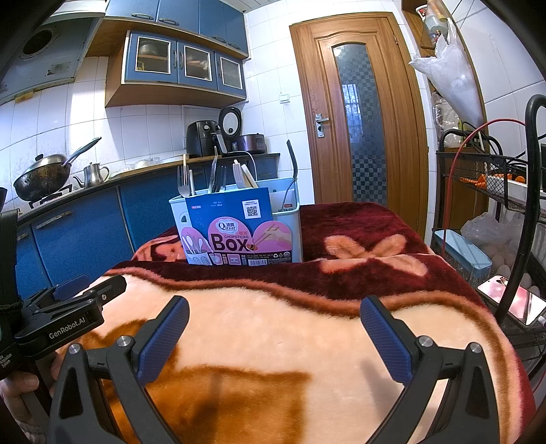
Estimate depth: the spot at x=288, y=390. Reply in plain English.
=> It's roughly 11.0 cm from the lens.
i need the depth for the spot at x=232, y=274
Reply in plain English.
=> The depth is 26.9 cm.
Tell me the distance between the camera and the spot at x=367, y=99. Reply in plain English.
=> Depth: 110.3 cm.
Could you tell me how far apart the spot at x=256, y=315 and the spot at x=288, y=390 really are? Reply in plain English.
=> Straight line: 8.8 cm.
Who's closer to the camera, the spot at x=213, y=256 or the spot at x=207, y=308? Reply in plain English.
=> The nearer one is the spot at x=207, y=308.
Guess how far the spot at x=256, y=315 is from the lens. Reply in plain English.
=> It's 19.0 cm away.
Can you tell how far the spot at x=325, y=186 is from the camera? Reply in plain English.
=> Approximately 148.6 cm.
